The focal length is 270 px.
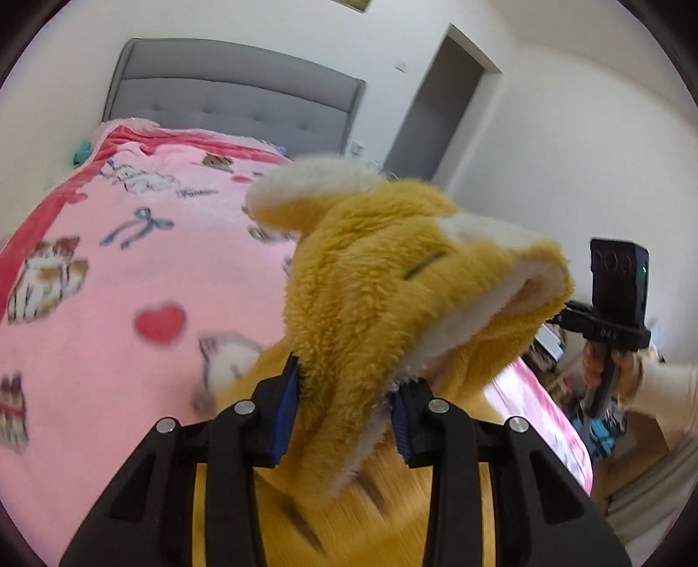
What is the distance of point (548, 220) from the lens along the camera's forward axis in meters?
1.783

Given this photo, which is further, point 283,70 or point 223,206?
point 283,70

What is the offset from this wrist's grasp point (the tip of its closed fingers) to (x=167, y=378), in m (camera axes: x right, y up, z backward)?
(-0.209, -0.059, -0.124)

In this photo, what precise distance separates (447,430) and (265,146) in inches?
56.37

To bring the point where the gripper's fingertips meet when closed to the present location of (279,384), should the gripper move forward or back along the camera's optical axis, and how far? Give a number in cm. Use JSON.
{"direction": "back", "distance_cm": 4.1}

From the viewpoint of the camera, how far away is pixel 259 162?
1.053 m

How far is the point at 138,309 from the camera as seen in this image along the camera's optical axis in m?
0.300

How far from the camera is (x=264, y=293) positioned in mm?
440

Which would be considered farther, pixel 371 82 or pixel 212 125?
pixel 371 82

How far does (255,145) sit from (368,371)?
1.376m

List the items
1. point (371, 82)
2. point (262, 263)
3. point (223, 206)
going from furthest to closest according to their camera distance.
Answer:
point (371, 82) > point (223, 206) > point (262, 263)

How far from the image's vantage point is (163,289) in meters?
0.346

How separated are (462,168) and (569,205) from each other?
49.56 inches

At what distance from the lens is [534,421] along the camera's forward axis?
0.430 m

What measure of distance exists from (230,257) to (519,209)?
8.188 feet

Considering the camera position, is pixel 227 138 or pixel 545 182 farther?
pixel 545 182

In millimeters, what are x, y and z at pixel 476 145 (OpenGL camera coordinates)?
(1384, 1633, -2300)

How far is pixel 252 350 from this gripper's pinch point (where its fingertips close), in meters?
0.251

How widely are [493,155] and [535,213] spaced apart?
30.60 inches

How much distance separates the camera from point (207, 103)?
1.024 m

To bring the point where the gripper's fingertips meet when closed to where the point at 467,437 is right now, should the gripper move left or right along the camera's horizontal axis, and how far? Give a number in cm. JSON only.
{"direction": "right", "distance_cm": 3.3}

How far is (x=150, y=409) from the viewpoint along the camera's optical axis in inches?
8.57

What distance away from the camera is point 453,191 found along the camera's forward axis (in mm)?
2613

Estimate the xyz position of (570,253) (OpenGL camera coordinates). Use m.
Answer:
(1.845, 0.373, -1.630)

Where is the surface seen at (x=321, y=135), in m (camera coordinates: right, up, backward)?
(-0.156, 1.011, -1.451)

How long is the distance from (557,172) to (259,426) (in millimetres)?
2693

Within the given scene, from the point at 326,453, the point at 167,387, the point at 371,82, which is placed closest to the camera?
the point at 326,453
